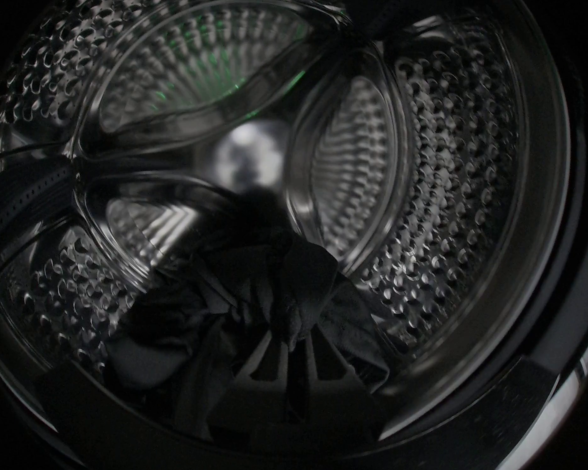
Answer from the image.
Q1. What's the z-distance of pixel (434, 293) from the camera?
A. 10.1 inches
B. 16.1 inches
C. 6.3 inches
A1. C

Q2. what is the distance from camera to pixel (387, 127) minus the distance to pixel (262, 114)
A. 2.3 inches
B. 7.3 inches
C. 4.1 inches
D. 1.3 inches
A2. A

Q3. What's the camera's distance to pixel (378, 169)?
A. 16.0 inches
B. 47.4 inches
C. 27.5 inches
D. 9.3 inches
A3. D

Q4. Quick one: depth of pixel (435, 227)?
A. 1.7 inches
B. 7.0 inches
C. 0.8 inches
D. 3.4 inches
A4. B

Q5. Tell me the distance from the viewpoint to pixel (407, 324).
A. 6.7 inches
B. 12.3 inches
C. 3.6 inches
D. 2.0 inches
A5. A

Q6. Pixel (378, 169) is how far from pixel (434, 293)?
A. 4.4 inches
B. 2.5 inches
C. 7.8 inches
D. 1.4 inches
A6. C

